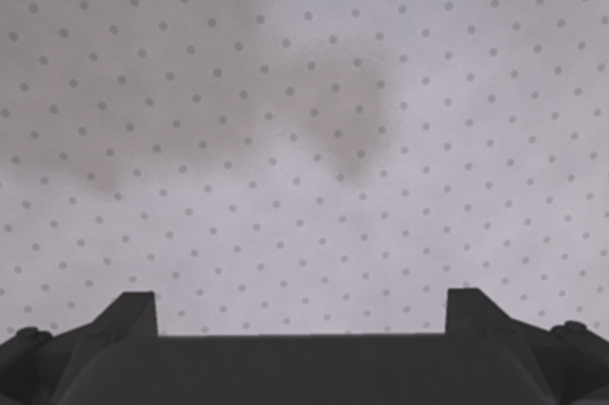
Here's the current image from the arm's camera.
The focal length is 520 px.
remaining end effector advance to the spot at pixel [208, 328] (metres)? Digits only.
0.069
The spot at pixel [578, 7]: how far in front of the fingers, along the direction the hand points (metres)? Digits only.
0.078
Is the tool tip left of the spot at pixel [208, 328]? (Y/N)
N.
Alignment to the spot at pixel [578, 7], two components please: lateral and vertical. Measure in metres. Digits only. Count right and up as positive.
(0.106, 0.090)
